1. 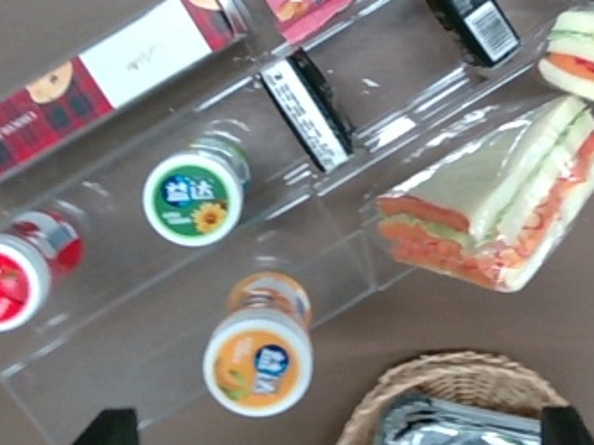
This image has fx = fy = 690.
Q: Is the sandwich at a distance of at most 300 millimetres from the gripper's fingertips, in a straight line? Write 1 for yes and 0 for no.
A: 1
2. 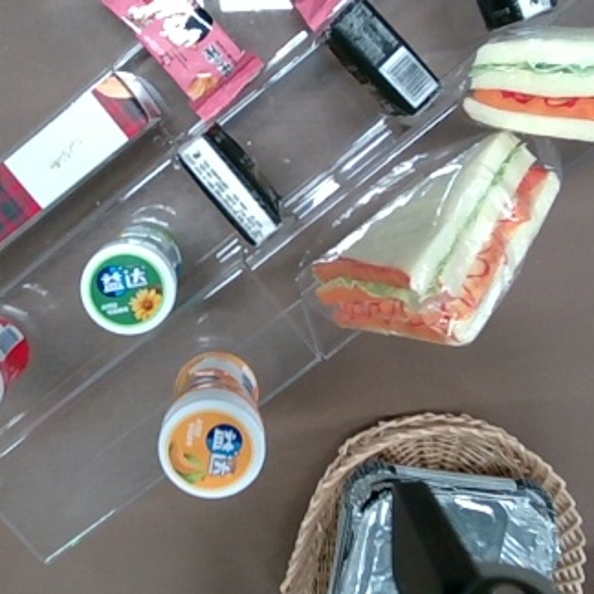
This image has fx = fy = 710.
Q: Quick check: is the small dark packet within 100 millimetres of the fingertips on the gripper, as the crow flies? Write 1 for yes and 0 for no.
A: 0
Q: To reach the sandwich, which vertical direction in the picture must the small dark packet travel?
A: down
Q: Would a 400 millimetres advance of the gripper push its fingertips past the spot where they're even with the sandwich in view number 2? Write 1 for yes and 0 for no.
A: 1
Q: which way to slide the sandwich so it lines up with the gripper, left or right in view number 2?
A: left
